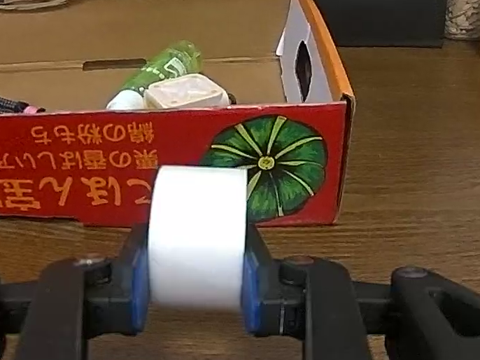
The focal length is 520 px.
Measure longest side of the white tape roll at x=199, y=206. Reply in plain English.
=> Best guess, 3.5 cm.
What distance is there between the bottle at x=179, y=58 and the white tape roll at x=199, y=206? Reply in plain English.
=> Straight line: 27.8 cm.
Width across the white tape roll at x=199, y=206, please. Reply in plain English.
=> About 2.2 cm across.
Of the white tape roll at x=199, y=206 and the bottle at x=179, y=58, which is a longer way from the camera? Reply in plain English.
=> The bottle is the more distant one.
